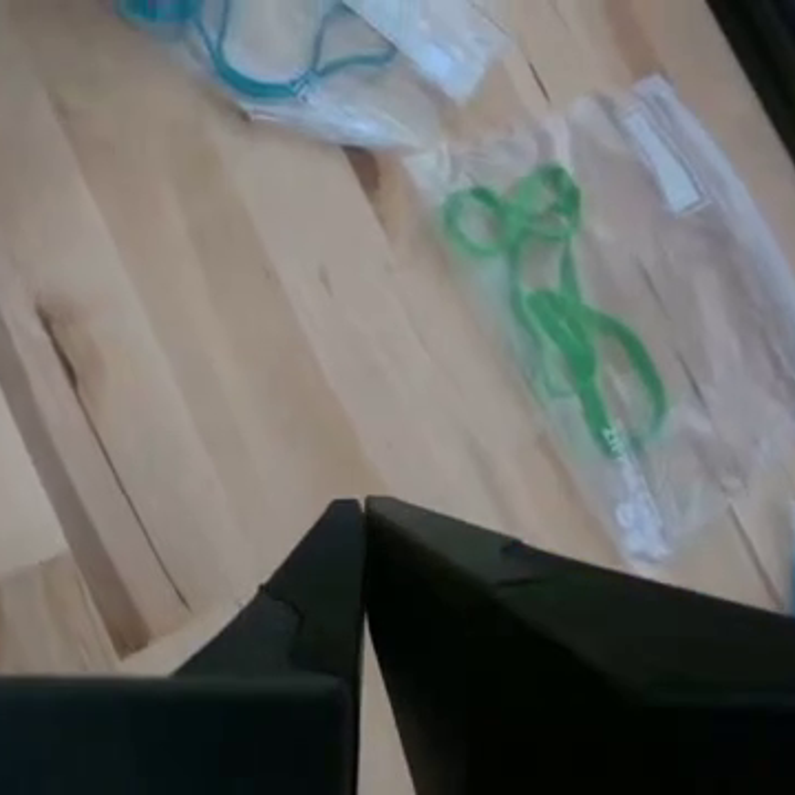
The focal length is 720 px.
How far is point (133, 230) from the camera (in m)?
0.21
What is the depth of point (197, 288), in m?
0.21
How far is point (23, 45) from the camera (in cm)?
21.5
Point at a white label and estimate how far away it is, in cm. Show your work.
Location: (679, 188)
Edges: (633, 108), (690, 208)
Apparent size = √((690 - 633)² + (208 - 108)²) = 115 px
Actual size ≈ 4.9 cm
Distance = focal length × actual size / apparent size = 720 × 4.9 / 115 = 30.7 cm
